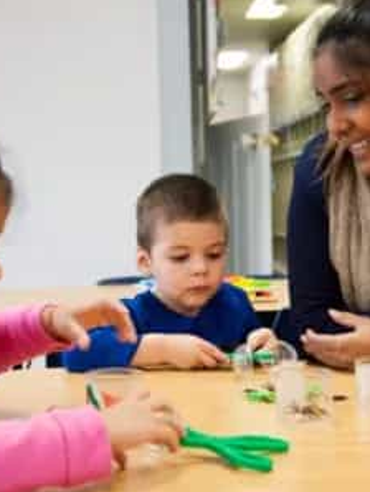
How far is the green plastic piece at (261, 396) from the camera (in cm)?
109.0
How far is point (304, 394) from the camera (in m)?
1.017
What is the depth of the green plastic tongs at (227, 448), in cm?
85.1
